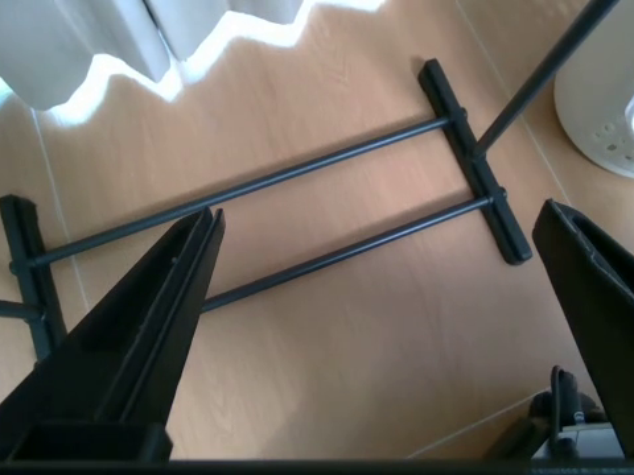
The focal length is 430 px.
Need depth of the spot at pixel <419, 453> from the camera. 65 cm.
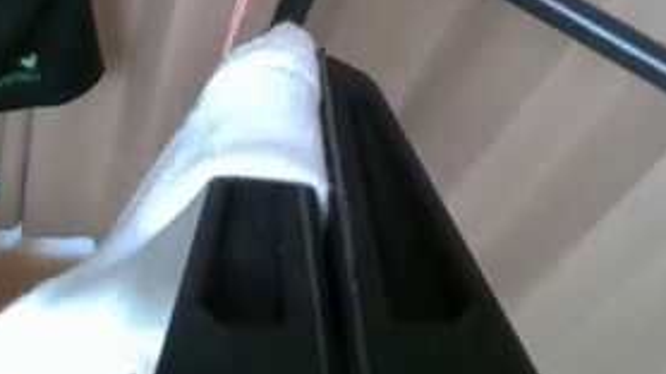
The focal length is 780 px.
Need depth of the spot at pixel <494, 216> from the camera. 107 cm.
